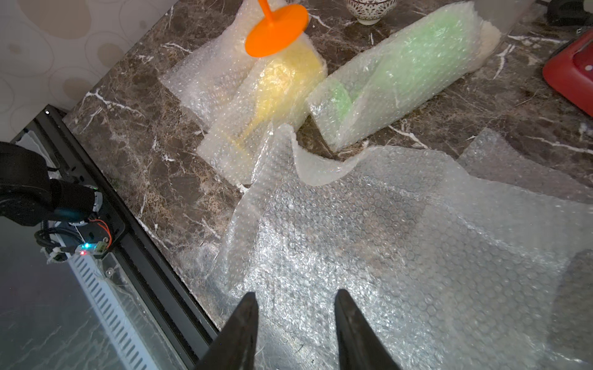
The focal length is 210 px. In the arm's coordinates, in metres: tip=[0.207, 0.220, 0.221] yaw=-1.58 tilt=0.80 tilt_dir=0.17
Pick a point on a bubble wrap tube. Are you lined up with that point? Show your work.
Bubble wrap tube: pixel (392, 77)
Spot straight below the gripper: (322, 273)
Gap right in the image ~ 0.101 m
Gap up in the image ~ 0.227 m
Image right, in the arm's axes = (cos(yaw), sin(yaw)) = (cos(-1.58), sin(-1.58)) = (-0.009, -1.000)
Image up, in the arm's axes = (-sin(yaw), cos(yaw)) = (1.000, -0.009)
Move = gap right * image right + gap up * image up = 0.101 * (-0.009, -1.000) + 0.227 * (1.000, -0.009) = (0.226, -0.103) m
Target = tip + move = (0.207, 0.220) + (0.226, -0.103) = (0.433, 0.117) m
Length of the move = sqrt(0.226**2 + (-0.103)**2) = 0.248 m
Lined up (within 0.02 m)? 0.248 >= 0.02, so no
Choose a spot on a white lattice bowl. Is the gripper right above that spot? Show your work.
White lattice bowl: pixel (365, 14)
Spot straight below the gripper: (322, 273)
Gap right in the image ~ 0.086 m
Gap up in the image ~ 0.388 m
Image right, in the arm's axes = (cos(yaw), sin(yaw)) = (cos(-1.58), sin(-1.58)) = (-0.009, -1.000)
Image up, in the arm's axes = (-sin(yaw), cos(yaw)) = (1.000, -0.009)
Move = gap right * image right + gap up * image up = 0.086 * (-0.009, -1.000) + 0.388 * (1.000, -0.009) = (0.387, -0.089) m
Target = tip + move = (0.207, 0.220) + (0.387, -0.089) = (0.594, 0.131) m
Length of the move = sqrt(0.387**2 + (-0.089)**2) = 0.397 m
Lined up (within 0.02 m)? 0.397 >= 0.02, so no
